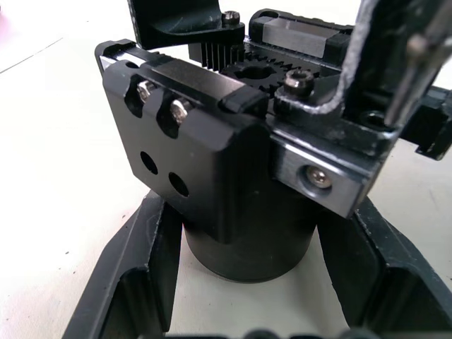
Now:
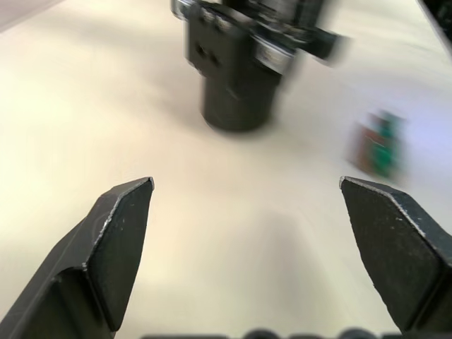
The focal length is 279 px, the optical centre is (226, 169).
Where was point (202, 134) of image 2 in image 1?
[195, 275]
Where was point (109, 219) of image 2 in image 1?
on the gripper
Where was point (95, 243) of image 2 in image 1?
on the gripper
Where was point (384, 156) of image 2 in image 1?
out of view
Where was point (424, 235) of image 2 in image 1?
on the gripper
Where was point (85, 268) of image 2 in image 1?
on the gripper
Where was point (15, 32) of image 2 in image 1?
out of view
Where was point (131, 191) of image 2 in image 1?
on the gripper
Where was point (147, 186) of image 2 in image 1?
on the gripper
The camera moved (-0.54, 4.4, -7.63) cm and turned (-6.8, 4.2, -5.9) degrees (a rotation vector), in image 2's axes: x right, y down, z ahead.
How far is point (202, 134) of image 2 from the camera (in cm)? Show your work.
Same point in image 1: (195, 275)
Lens distortion: small
Without the rotation = (195, 275) rotated by (6.8, -4.2, 5.9) degrees = (167, 235)
Shift in y = 235 - 134 = 101 px
Pixels from centre = 235 - 169 = 66 px
Depth = (focal length · move down - pixels from centre · move ahead) / shift = (279 · 4.4 - 66 · (-7.63)) / 101 = (1227.6 - (-503.58)) / 101 = 1731.18 / 101 = 17.1 cm
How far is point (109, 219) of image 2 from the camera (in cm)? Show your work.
Same point in image 1: it moves with the camera, so can't triangulate
Depth by eye ≈ 6.6 cm
